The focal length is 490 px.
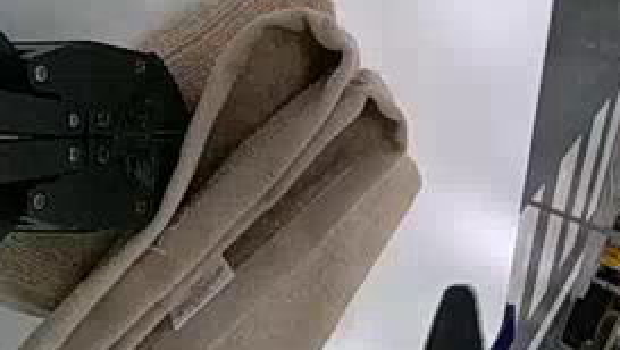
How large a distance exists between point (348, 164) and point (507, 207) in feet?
1.411

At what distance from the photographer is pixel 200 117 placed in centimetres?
19.9

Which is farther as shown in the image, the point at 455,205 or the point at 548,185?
the point at 548,185

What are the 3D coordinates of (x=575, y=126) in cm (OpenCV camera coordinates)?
(246.4, -44.8, 432.1)

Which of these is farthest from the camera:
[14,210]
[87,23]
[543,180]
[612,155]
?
[612,155]

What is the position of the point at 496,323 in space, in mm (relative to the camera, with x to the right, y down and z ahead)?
(308, 245, 803)

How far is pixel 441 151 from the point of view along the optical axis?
42.3 cm

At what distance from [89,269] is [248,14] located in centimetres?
12.8

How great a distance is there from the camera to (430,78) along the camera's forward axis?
0.363 meters

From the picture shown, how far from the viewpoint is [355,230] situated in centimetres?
31.9

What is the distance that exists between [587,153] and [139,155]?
5690 mm

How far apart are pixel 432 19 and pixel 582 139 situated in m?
5.110

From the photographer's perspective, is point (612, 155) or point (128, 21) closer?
point (128, 21)

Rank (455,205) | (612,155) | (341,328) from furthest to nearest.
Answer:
(612,155) > (455,205) > (341,328)

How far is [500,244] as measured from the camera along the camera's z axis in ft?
2.170

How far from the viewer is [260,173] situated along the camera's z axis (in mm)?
223

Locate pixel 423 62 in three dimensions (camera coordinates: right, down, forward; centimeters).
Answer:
(8.3, -8.2, 34.8)

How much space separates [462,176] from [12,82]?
0.413 meters

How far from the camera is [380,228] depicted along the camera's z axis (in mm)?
335

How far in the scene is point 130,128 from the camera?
17.0cm

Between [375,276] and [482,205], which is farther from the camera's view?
[482,205]

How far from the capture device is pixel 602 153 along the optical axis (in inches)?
221.65

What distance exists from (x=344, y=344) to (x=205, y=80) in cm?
27.2
